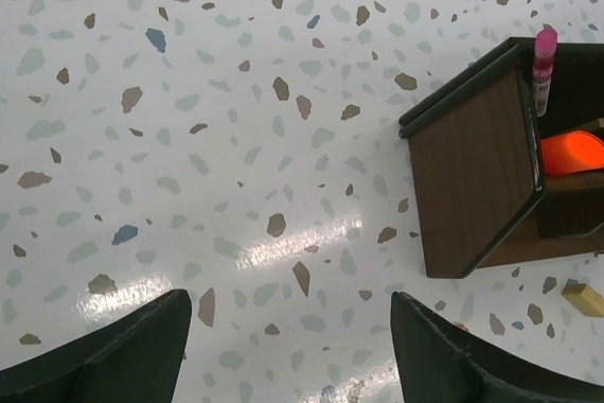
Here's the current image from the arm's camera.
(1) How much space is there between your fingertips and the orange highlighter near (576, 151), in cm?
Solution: 17.1cm
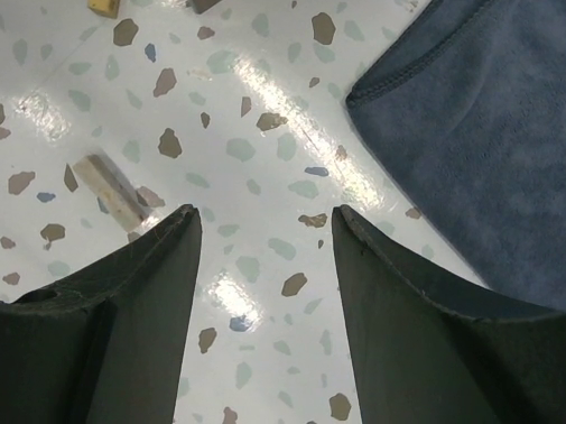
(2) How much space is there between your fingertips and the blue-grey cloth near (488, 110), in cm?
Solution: 21.3cm
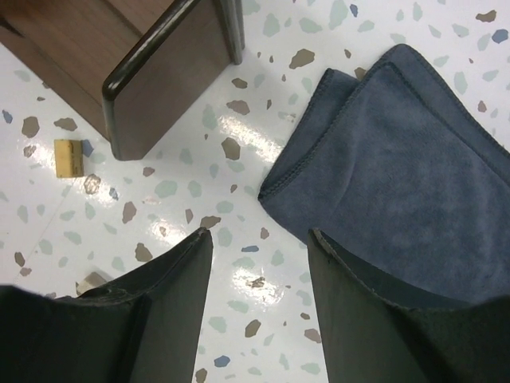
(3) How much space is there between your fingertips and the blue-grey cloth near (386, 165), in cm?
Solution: 18.6cm
